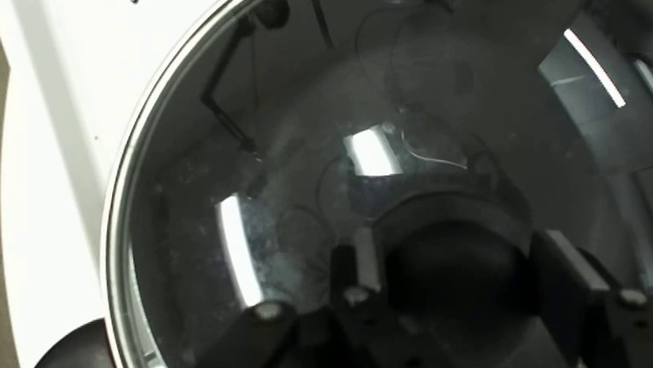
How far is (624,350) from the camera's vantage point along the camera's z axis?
99mm

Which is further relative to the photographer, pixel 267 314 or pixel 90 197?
pixel 90 197

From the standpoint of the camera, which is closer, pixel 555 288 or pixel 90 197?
pixel 555 288

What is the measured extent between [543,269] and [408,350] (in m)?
0.08

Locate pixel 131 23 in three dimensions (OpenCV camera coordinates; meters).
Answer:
(-0.107, -0.088, 0.322)

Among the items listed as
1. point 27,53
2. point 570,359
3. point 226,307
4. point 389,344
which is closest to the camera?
point 389,344

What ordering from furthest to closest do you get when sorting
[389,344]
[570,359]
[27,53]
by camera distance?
[27,53], [570,359], [389,344]

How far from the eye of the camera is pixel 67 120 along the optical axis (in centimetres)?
32.6

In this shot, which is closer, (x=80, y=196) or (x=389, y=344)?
(x=389, y=344)

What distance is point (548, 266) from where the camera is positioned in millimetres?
150

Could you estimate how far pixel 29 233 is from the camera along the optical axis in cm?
34.1

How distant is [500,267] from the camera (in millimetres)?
157

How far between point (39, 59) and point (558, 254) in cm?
28.9

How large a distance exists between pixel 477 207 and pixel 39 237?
273 mm

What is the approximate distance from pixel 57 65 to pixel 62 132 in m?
0.04

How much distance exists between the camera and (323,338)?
0.12m

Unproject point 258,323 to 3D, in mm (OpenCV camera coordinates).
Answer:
(-13, 28, 113)

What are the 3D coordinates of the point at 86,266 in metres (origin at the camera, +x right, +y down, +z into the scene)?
(-0.138, 0.047, 0.332)

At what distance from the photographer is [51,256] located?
1.110 ft

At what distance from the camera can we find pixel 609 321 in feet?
0.38

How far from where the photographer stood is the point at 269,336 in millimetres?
109

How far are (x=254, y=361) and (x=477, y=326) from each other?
7.9cm
